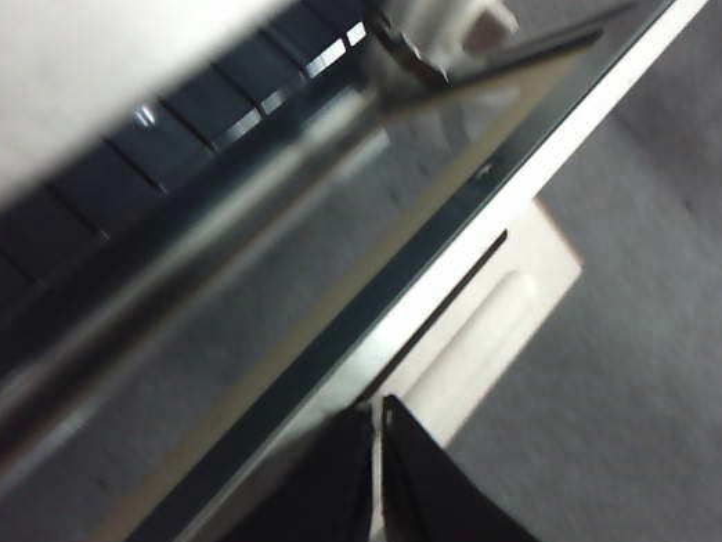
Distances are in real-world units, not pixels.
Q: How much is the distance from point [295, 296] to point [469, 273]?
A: It comes to 180 millimetres.
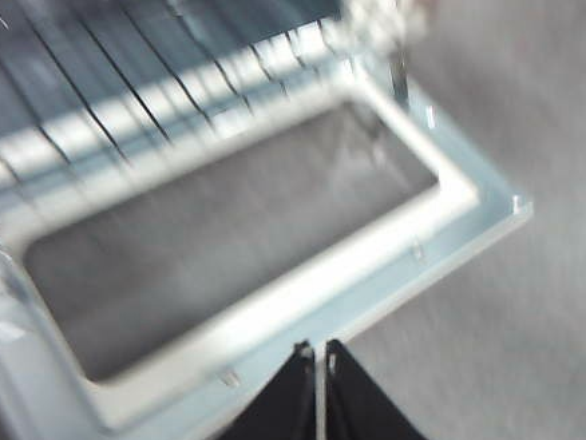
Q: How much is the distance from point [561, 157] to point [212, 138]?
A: It comes to 252 millimetres.
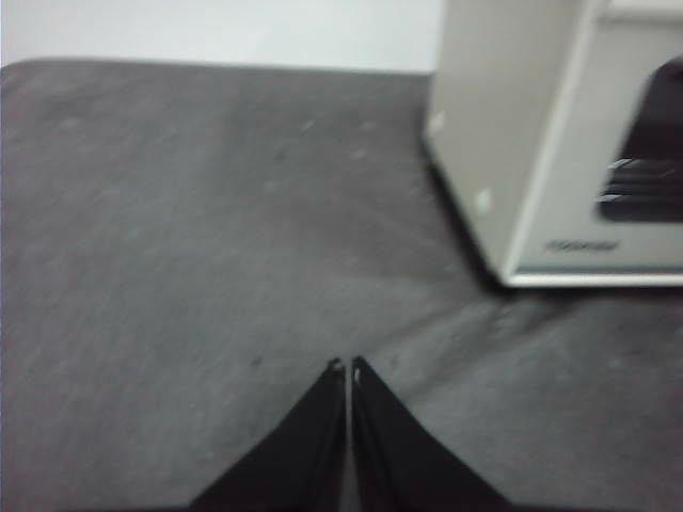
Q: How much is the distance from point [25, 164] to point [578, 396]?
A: It comes to 445 millimetres.
